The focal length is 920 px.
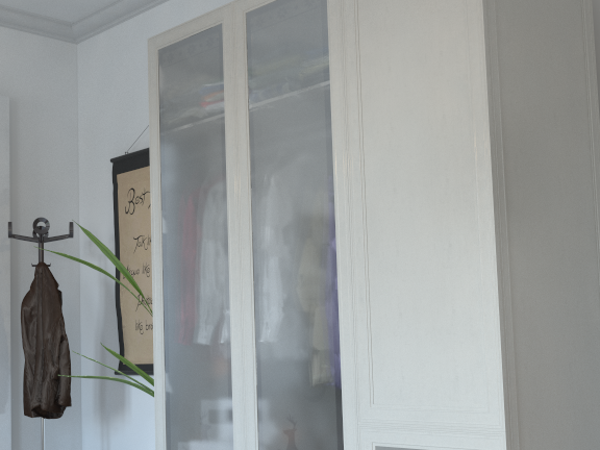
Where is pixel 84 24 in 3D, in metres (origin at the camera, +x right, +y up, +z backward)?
(-1.17, 1.09, -5.01)

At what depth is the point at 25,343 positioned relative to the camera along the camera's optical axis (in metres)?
4.31

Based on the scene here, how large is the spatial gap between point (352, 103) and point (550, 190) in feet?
2.01

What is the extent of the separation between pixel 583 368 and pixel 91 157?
316 centimetres

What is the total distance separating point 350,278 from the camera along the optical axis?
2.71 metres

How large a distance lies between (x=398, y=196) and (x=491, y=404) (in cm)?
63

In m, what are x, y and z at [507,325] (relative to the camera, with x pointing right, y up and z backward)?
(0.53, -0.26, -2.40)

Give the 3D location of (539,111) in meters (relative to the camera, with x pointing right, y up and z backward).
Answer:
(0.66, 0.31, -2.64)

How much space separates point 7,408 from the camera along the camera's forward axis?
4.52m

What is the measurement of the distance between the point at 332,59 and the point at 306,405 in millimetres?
2691

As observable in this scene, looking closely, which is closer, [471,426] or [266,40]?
[471,426]

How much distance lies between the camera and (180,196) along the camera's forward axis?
20.3 ft

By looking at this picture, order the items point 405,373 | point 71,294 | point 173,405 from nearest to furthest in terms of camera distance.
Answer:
point 405,373 → point 71,294 → point 173,405

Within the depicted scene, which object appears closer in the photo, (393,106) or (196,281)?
(393,106)

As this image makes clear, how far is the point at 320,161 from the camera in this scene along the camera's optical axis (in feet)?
17.6

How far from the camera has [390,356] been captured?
260cm

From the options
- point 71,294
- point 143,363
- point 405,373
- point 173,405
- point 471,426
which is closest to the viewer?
point 471,426

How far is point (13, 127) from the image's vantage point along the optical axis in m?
4.84

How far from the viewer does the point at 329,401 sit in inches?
198

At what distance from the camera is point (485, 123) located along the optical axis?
8.01ft

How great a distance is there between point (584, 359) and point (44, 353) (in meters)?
2.60

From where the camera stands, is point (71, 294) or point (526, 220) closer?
point (526, 220)

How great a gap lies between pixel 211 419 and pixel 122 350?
1.10m
